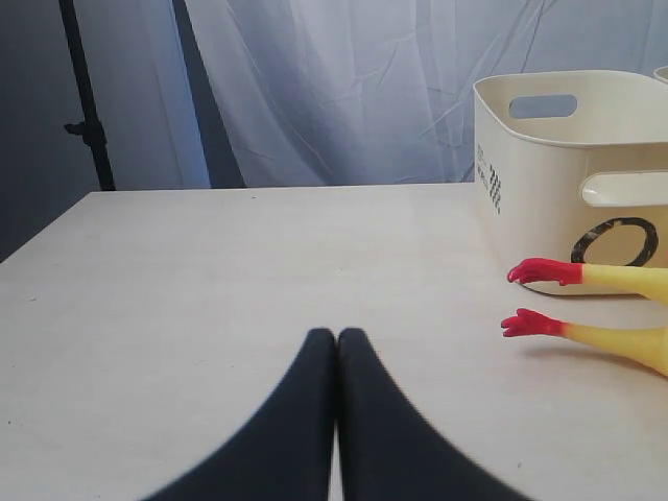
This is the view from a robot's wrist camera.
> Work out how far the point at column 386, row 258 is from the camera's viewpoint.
52.9 cm
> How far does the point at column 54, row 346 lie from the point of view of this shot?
44.4 cm
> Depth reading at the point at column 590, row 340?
36.5 cm
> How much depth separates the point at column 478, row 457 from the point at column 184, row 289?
18.7 cm
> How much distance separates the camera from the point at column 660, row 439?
32.1 cm
